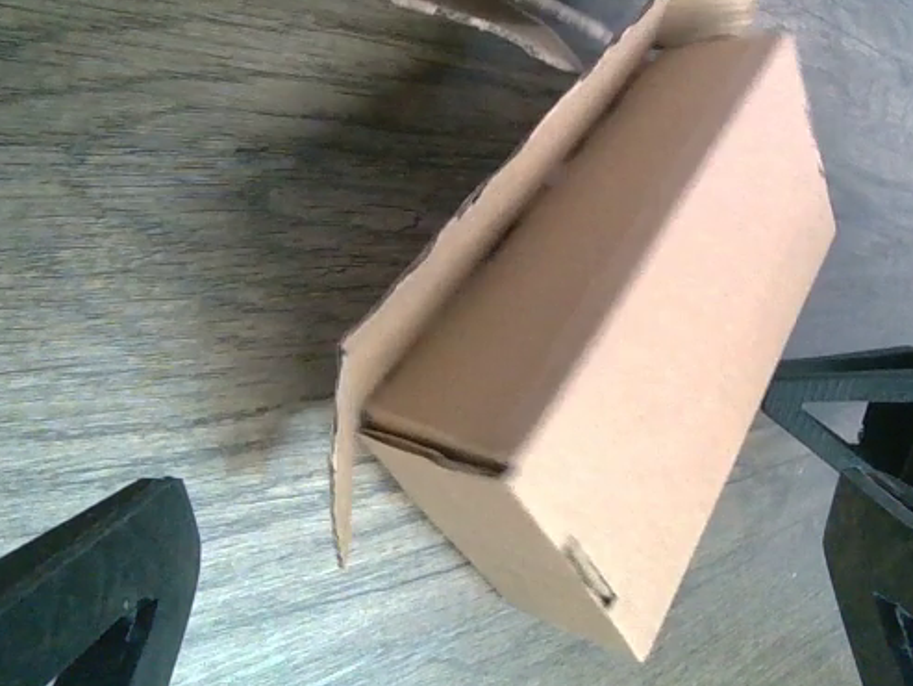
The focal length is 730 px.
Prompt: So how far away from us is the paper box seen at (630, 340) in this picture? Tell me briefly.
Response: Maybe 7.1 inches.

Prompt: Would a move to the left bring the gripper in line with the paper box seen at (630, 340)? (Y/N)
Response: N

